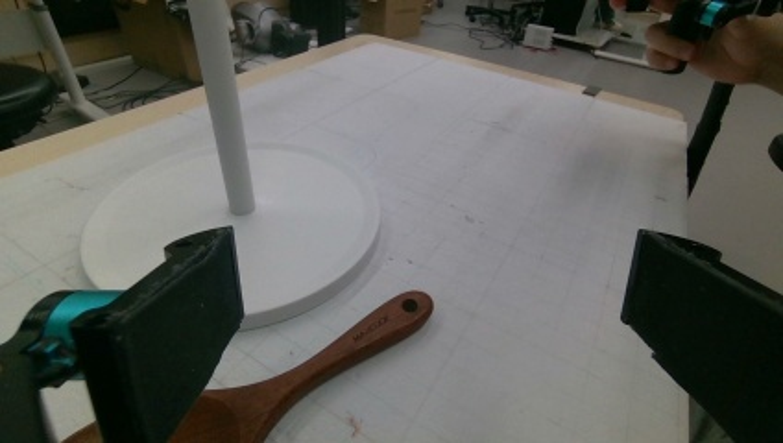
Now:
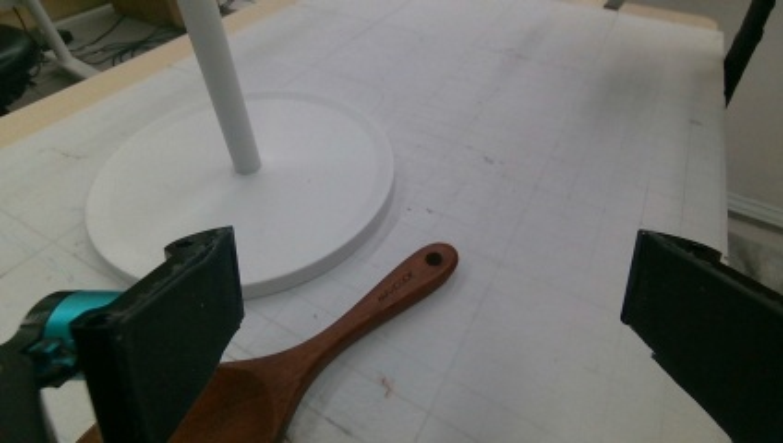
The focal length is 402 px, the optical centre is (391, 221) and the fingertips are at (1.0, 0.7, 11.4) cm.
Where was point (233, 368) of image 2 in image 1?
[205, 396]
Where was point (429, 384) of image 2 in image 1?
[396, 427]
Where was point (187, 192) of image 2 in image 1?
[181, 228]
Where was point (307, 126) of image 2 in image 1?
[302, 176]
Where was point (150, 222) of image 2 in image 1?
[142, 253]
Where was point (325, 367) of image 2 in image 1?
[296, 402]
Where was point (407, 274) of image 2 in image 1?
[383, 317]
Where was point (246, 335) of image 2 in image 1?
[222, 367]
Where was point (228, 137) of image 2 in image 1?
[226, 178]
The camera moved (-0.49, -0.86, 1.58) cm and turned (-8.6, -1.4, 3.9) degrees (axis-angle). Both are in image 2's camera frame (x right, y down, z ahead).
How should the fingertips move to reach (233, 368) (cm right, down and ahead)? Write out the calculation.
In image 1: (205, 396)
Lens distortion: small
Without the rotation = (205, 396) rotated by (8.6, 1.4, -3.9) degrees = (236, 338)
Shift in y = 338 − 368 = -30 px
Pixels from centre = 338 − 221 = 117 px
Depth = (focal length × move down − pixels from centre × move ahead) / shift = (402 × (-0.86) − 117 × 1.58) / (-30) = (-345.72 − 184.86) / (-30) = -530.58 / (-30) = 17.7 cm
Right of the camera = (x − centre x) × depth / focal length = (233 − 391) × 17.7 / 402 = -7.0 cm
Down from the camera = (y − centre y) × depth / focal length = (368 − 221) × 17.7 / 402 = 6.5 cm
From the fingertips = (right, down, depth) − fingertips = (-7.0, 6.5, 17.7) − (1.0, 0.7, 11.4) = (-8.0, 5.8, 6.3) cm
If I closed now, would that point be between the fingertips? no
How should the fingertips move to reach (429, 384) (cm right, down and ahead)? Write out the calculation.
In image 1: (396, 427)
Lens distortion: small
Without the rotation = (396, 427) rotated by (8.6, 1.4, -3.9) degrees = (416, 355)
Shift in y = 355 − 384 = -29 px
Pixels from centre = 355 − 221 = 134 px
Depth = (focal length × move down − pixels from centre × move ahead) / shift = (402 × (-0.86) − 134 × 1.58) / (-29) = (-345.72 − 211.72) / (-29) = -557.44 / (-29) = 19.2 cm
Right of the camera = (x − centre x) × depth / focal length = (429 − 391) × 19.2 / 402 = 1.8 cm
Down from the camera = (y − centre y) × depth / focal length = (384 − 221) × 19.2 / 402 = 7.8 cm
From the fingertips = (right, down, depth) − fingertips = (1.8, 7.8, 19.2) − (1.0, 0.7, 11.4) = (0.8, 7.1, 7.8) cm
If I closed now, would that point be between the fingertips? no
